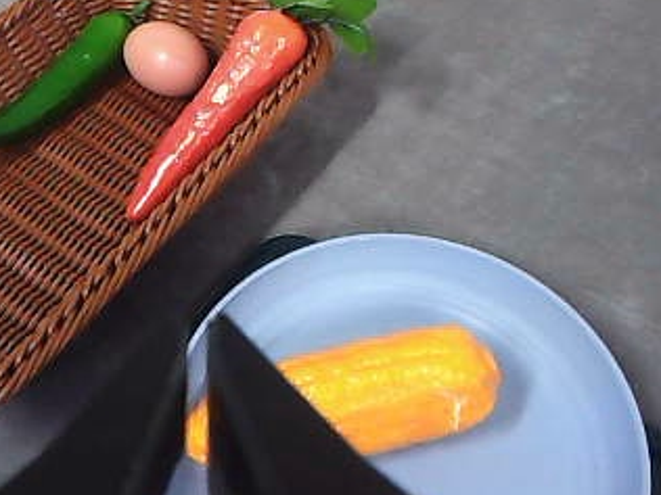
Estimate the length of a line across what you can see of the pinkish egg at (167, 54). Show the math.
Physical size ≈ 4.2 cm
Edges: (149, 90), (181, 27)
Size in pixels = √((181 - 149)² + (90 - 27)²) = 71 px
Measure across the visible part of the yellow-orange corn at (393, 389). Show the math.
Physical size ≈ 4.4 cm
Edges: (381, 336), (406, 444)
Size in pixels = √((406 - 381)² + (444 - 336)²) = 111 px
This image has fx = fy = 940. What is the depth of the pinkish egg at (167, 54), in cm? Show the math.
Distance from the camera = focal length · physical size / size in pixels = 940 · 4.2 / 71 = 55.6 cm
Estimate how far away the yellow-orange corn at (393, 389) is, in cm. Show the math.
Distance from the camera = focal length · physical size / size in pixels = 940 · 4.4 / 111 = 37.3 cm
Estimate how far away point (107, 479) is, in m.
0.080
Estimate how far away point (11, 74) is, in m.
0.577
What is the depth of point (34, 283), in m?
0.498
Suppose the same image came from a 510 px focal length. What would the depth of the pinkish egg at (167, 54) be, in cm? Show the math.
Distance from the camera = focal length · physical size / size in pixels = 510 · 4.2 / 71 = 30.2 cm
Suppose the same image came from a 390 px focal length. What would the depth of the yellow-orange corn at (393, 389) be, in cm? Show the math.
Distance from the camera = focal length · physical size / size in pixels = 390 · 4.4 / 111 = 15.5 cm
